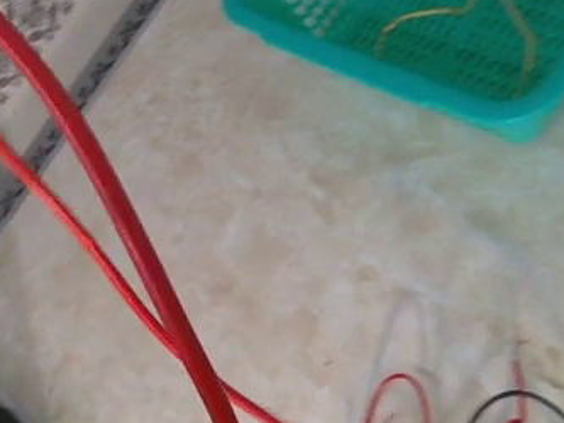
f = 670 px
Farther one, the point at [395, 214] or the point at [229, 183]? Use a full sentence.
Of the two, the point at [395, 214] and the point at [229, 183], the farther is the point at [229, 183].
Judge whether the point at [298, 195] lies more than 30 inches away from the camera. (yes/no)
no
Which sits in front relative to the camera, the point at [56, 229] or the point at [290, 335]? Use a full sentence.
Of the point at [56, 229] and the point at [290, 335], the one in front from the camera's view is the point at [290, 335].
